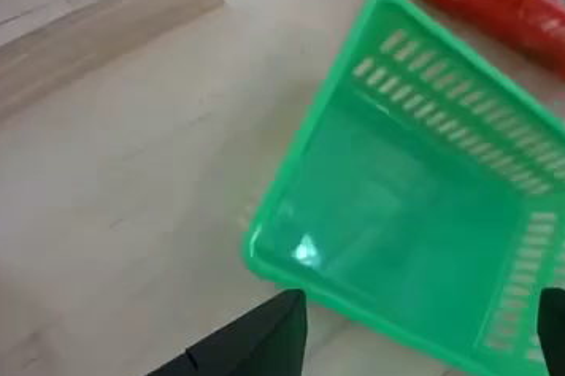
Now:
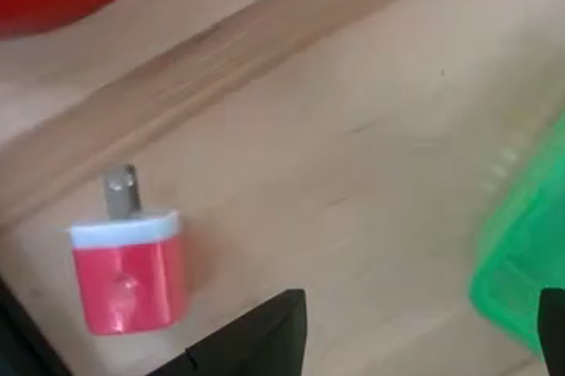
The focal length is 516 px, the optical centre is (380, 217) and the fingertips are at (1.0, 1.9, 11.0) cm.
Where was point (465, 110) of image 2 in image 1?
[226, 132]
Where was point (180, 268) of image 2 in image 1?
out of view
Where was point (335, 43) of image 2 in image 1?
[93, 81]
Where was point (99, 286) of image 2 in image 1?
out of view
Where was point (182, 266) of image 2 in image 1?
out of view
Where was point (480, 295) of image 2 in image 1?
[252, 259]
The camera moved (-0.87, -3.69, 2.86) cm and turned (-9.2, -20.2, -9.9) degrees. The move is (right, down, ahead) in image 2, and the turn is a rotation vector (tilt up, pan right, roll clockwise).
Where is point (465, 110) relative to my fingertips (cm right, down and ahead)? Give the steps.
In image 1: (226, 132)
Lens distortion: small
Without the rotation = (226, 132) rotated by (9.2, 20.2, 9.9) degrees = (433, 38)
Parallax in y = 38 − 110 = -72 px
Pixels from centre = 38 − 217 = -179 px
Depth = (focal length × move down − pixels from centre × move ahead) ÷ parallax = (516 × (-3.69) − (-179) × 2.86) ÷ (-72) = (-1904.04 − (-511.94)) ÷ (-72) = -1392.1 ÷ (-72) = 19.3 cm
Right of the camera = (x − centre x) × depth ÷ focal length = (465 − 380) × 19.3 ÷ 516 = 3.2 cm
Down from the camera = (y − centre y) × depth ÷ focal length = (110 − 217) × 19.3 ÷ 516 = -4.0 cm
Offset = (right, down, depth) − fingertips = (3.2, -4.0, 19.3) − (1.0, 1.9, 11.0) = (2.2, -5.9, 8.3) cm
Would the fingertips close on that exact spot? no
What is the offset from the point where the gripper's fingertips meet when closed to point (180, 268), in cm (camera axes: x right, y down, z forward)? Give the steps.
In image 1: out of view, so can't triangulate
Estimated depth ≈ 16.8 cm
Right of the camera = (x − centre x) × depth ÷ focal length = (180 − 380) × 16.8 ÷ 516 = -6.5 cm
Down from the camera = (y − centre y) × depth ÷ focal length = (268 − 217) × 16.8 ÷ 516 = 1.7 cm
Offset = (right, down, depth) − fingertips = (-6.5, 1.7, 16.8) − (1.0, 1.9, 11.0) = (-7.5, -0.2, 5.8) cm
Would the fingertips close on that exact spot? no
